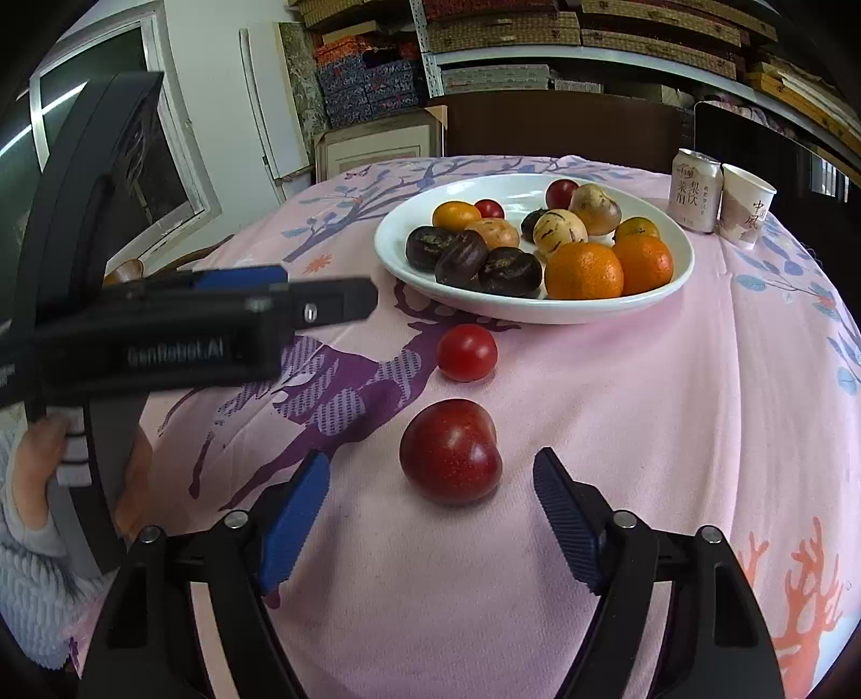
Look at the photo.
> Would a finger opening of 0.018 m be too small for the small red tomato at [467, 352]?
yes
> i want the small red tomato at [467, 352] where the larger dark red plum at [451, 450] is. how far left/right, up/down and forward/back in camera terms? In m, please. Count right and down and forward as positive.
-0.010, 0.036, -0.046
> Can you tell me if the larger dark red plum is too wide for a gripper that opens to 0.055 m?
no
